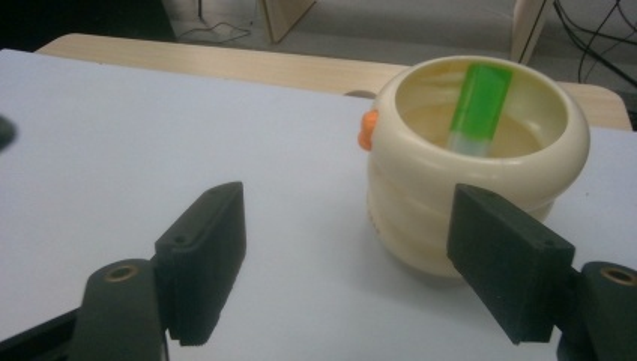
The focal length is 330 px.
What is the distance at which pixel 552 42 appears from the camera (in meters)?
1.418

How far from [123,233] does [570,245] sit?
272mm

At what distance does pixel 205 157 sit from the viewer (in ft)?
0.962

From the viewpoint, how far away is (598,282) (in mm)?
62

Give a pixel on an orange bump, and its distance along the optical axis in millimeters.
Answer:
(368, 130), 165 millimeters

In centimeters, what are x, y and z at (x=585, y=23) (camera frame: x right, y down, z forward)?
(122.9, -72.4, 148.6)

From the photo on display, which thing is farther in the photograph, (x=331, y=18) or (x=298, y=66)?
(x=331, y=18)

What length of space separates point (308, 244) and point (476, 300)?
11.0 cm

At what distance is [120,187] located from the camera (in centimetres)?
28.0

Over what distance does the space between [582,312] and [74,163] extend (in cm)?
37.6

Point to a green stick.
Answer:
(476, 106)

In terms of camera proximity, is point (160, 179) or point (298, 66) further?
point (298, 66)

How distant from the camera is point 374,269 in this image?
0.211 m

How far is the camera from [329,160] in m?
0.275

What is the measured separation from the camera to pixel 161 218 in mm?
254

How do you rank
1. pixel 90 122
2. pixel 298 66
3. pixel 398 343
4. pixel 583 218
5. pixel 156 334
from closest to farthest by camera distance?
pixel 156 334 < pixel 398 343 < pixel 583 218 < pixel 90 122 < pixel 298 66

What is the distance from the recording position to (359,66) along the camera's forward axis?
1.290 ft

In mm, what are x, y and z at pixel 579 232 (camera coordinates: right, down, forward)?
(174, 34, 215)

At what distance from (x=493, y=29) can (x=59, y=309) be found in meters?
1.863
